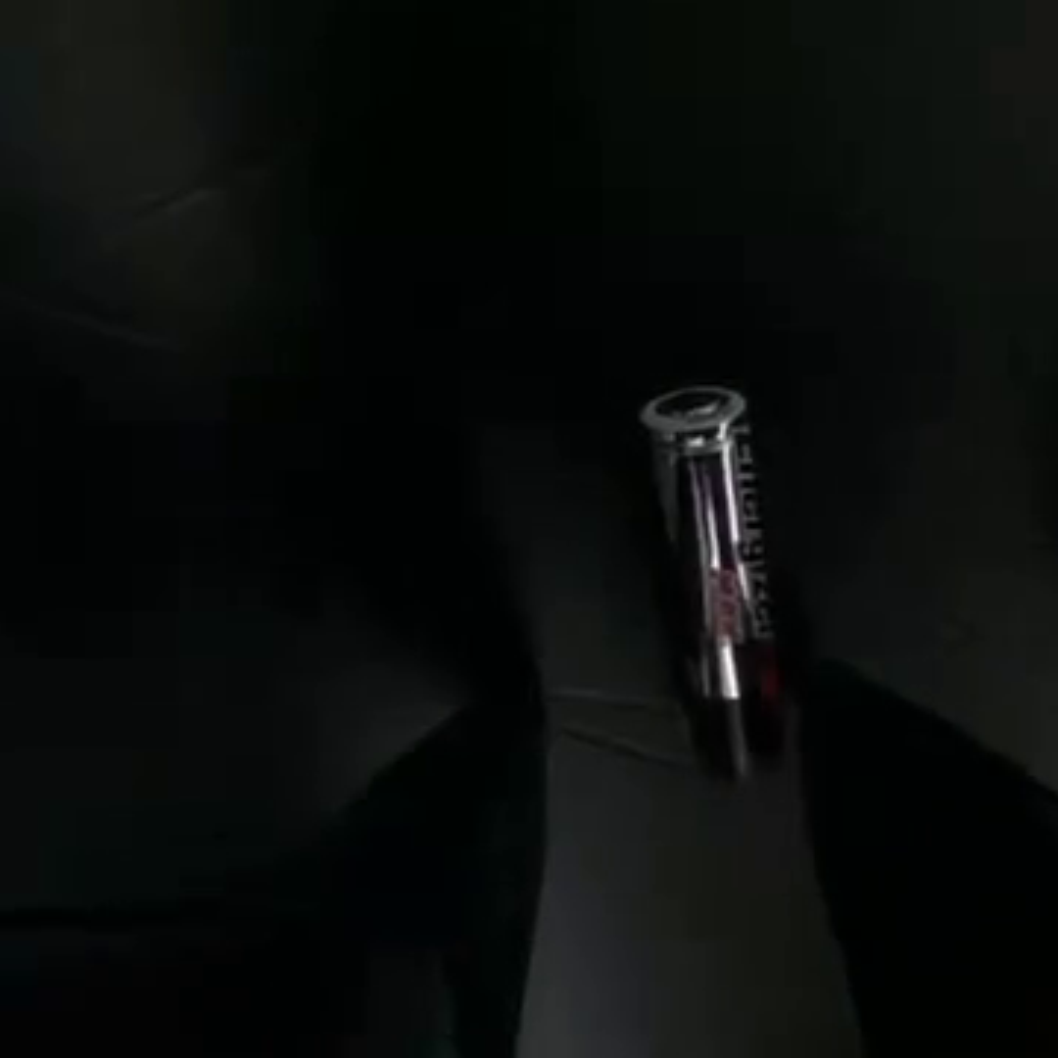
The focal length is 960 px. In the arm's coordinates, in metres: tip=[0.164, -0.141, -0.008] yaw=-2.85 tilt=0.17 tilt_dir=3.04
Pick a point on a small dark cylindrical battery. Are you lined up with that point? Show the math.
Small dark cylindrical battery: pixel (721, 580)
Where the gripper would land: (655, 694)
Gap right in the image ≈ 0.004 m
Gap up in the image ≈ 0.018 m
Image right, in the arm's axes = (cos(yaw), sin(yaw)) = (cos(-2.85), sin(-2.85)) = (-0.958, -0.287)
Image up, in the arm's axes = (-sin(yaw), cos(yaw)) = (0.287, -0.958)
Move = gap right · image right + gap up · image up = 0.004 · (-0.958, -0.287) + 0.018 · (0.287, -0.958) = (0.001, -0.018) m
Goal = tip + move = (0.164, -0.141) + (0.001, -0.018) = (0.165, -0.159) m
Distance to move = √(0.001² + (-0.018)²) = 0.018 m
Lined up (within 0.02 m)? 0.018 < 0.02, so yes
